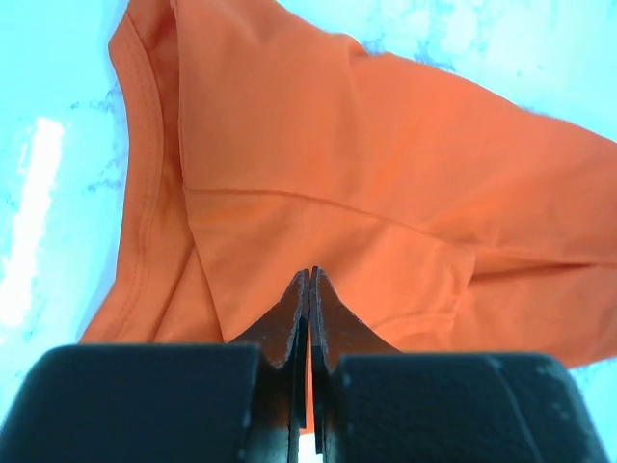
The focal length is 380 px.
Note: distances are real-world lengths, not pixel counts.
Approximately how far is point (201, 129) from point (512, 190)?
20.6 centimetres

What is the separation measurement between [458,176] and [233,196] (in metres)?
0.136

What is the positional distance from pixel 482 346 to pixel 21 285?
30.3 cm

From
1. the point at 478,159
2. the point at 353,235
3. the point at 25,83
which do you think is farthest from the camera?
the point at 478,159

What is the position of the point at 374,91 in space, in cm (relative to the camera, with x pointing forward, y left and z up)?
(19.4, -3.1, 7.3)

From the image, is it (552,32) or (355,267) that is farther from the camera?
(552,32)

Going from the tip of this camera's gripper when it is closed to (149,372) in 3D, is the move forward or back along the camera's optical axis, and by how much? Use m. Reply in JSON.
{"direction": "back", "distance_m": 0.117}

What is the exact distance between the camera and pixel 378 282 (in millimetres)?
217

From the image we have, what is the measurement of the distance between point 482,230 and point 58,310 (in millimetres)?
246

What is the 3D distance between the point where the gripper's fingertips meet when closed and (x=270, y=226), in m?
0.049

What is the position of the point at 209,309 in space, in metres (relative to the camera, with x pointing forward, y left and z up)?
(0.190, 0.052, -0.038)

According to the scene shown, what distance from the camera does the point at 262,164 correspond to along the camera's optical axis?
176 millimetres

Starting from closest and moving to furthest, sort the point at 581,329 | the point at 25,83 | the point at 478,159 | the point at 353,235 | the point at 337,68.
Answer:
the point at 25,83
the point at 337,68
the point at 353,235
the point at 478,159
the point at 581,329

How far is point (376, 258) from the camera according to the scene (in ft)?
0.698

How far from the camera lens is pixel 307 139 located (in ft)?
0.595

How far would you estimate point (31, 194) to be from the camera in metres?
0.155

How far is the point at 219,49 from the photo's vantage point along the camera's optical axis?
0.156m

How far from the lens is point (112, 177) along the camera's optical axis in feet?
0.546

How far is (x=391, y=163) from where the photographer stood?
20.7 centimetres

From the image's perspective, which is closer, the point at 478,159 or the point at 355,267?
the point at 355,267

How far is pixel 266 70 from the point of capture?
0.164 m

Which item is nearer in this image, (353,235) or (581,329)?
(353,235)

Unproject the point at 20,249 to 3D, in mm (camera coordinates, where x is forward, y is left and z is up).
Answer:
(158, 124, -7)

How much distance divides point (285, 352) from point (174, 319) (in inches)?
5.06

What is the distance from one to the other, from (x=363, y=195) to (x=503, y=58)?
0.480ft

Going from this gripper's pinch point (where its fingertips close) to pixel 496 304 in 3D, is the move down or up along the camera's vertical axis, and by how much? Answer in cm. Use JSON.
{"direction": "down", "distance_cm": 3.7}

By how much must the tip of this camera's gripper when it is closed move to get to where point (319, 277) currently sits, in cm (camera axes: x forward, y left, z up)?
(-1.5, -0.4, 0.3)
